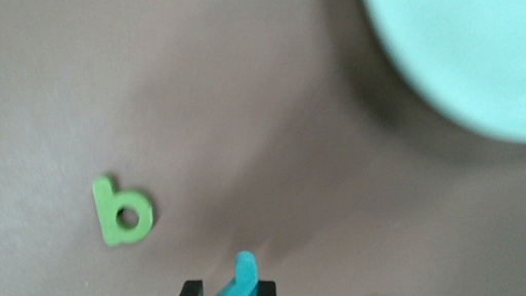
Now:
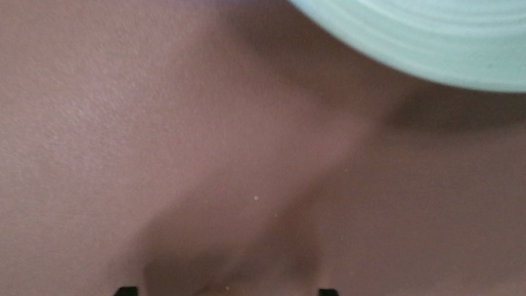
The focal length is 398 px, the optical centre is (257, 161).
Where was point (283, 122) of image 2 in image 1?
[410, 172]
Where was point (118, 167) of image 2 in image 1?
[304, 220]
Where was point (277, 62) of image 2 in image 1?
[404, 134]
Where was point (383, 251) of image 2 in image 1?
[477, 247]
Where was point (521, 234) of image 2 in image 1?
out of view
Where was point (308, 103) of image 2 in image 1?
[424, 158]
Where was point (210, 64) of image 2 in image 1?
[362, 140]
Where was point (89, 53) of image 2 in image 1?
[283, 143]
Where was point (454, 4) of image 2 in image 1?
[505, 89]
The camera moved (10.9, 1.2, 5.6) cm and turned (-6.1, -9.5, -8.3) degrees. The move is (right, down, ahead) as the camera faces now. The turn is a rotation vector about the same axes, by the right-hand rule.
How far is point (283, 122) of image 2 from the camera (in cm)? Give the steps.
Match in image 1: (410, 172)
Lens distortion: small
With the camera's turn undone = (410, 172) rotated by (6.1, 9.5, 8.3) degrees = (491, 158)
Shift in x = 491 - 283 = 208 px
Pixels from centre = 491 - 257 = 234 px
Depth = (focal length · move right - pixels from centre · move ahead) / shift = (398 · 10.9 - 234 · 5.6) / 208 = (4338.2 - 1310.4) / 208 = 3027.8 / 208 = 14.6 cm
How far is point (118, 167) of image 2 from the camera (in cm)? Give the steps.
Match in image 1: (304, 220)
Lens distortion: small
With the camera's turn undone = (304, 220) rotated by (6.1, 9.5, 8.3) degrees = (366, 190)
Shift in x = 366 - 118 = 248 px
Pixels from centre = 366 - 257 = 109 px
Depth = (focal length · move right - pixels from centre · move ahead) / shift = (398 · 10.9 - 109 · 5.6) / 248 = (4338.2 - 610.4) / 248 = 3727.8 / 248 = 15.0 cm
